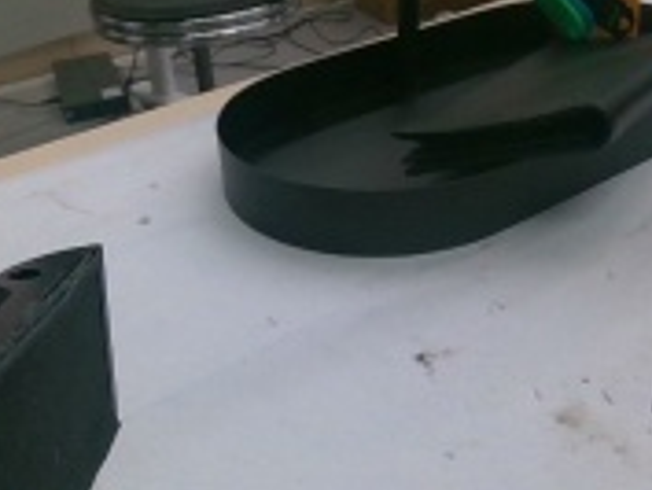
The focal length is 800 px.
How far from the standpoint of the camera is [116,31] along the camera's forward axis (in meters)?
1.163

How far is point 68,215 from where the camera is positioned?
373 mm

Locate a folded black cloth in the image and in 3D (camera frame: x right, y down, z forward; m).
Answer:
(569,116), at (0.090, -0.048, 0.300)

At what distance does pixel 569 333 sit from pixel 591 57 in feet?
0.632

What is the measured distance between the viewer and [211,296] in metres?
0.307

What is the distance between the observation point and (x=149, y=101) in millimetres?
2162

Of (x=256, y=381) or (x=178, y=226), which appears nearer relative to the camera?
(x=256, y=381)

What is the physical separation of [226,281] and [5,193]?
0.494ft

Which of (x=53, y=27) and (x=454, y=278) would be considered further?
(x=53, y=27)

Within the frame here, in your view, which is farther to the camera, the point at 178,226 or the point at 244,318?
the point at 178,226

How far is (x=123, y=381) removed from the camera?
0.268 metres

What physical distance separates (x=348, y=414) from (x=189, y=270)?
0.109 m

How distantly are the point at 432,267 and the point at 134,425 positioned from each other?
13.1 centimetres

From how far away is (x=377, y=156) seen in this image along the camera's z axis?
1.310 feet

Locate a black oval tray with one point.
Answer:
(311, 178)

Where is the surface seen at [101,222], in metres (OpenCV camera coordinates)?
(-0.103, -0.010, 0.365)

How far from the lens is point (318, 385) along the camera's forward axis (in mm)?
260

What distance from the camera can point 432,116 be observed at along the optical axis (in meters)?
0.437

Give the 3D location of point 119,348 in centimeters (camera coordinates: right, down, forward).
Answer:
(-7.4, 3.7, 28.4)
